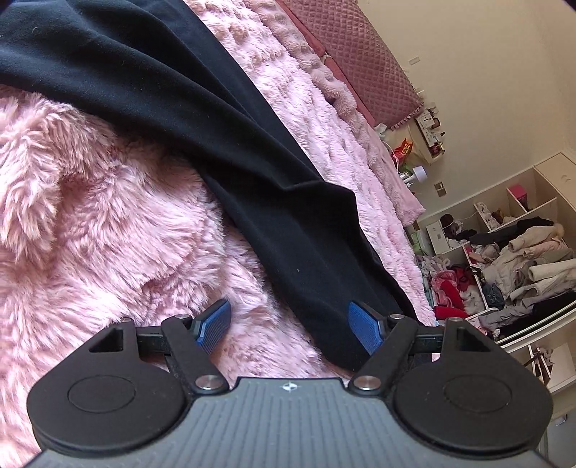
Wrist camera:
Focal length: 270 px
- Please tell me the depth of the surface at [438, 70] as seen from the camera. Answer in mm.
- Depth: 1739 millimeters.
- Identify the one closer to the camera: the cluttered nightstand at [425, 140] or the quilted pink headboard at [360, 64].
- The quilted pink headboard is closest.
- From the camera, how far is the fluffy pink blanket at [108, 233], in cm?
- Somewhere near 11.4 centimeters.
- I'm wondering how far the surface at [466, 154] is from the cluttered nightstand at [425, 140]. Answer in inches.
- Approximately 25.0 inches.
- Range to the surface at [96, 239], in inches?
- Its depth is about 4.3 inches.
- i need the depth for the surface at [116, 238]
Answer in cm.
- About 11.7 centimeters from the camera.
